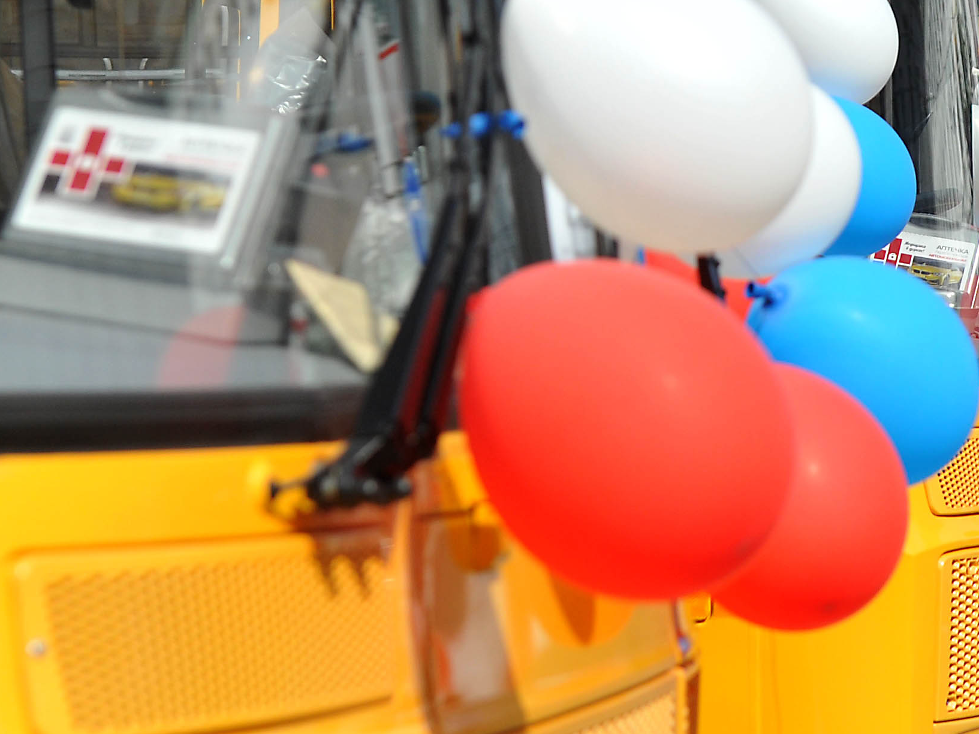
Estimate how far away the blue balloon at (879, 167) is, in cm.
435.2
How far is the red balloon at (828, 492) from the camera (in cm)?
311.7
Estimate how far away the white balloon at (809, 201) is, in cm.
363.7
